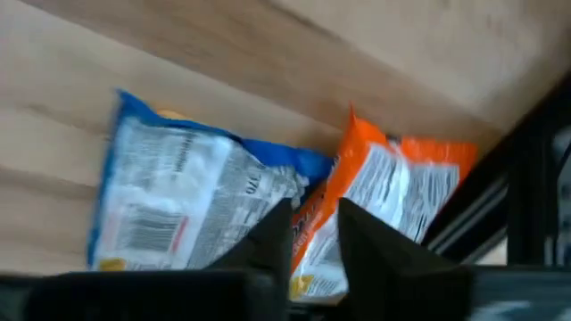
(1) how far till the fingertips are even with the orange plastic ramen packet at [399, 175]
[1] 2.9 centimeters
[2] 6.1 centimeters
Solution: [2]
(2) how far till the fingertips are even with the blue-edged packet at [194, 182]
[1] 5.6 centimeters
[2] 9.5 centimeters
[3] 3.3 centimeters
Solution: [3]
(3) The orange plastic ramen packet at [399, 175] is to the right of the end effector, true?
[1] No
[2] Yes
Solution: [2]
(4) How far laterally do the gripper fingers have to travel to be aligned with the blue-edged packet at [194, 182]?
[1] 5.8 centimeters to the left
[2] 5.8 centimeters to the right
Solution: [1]
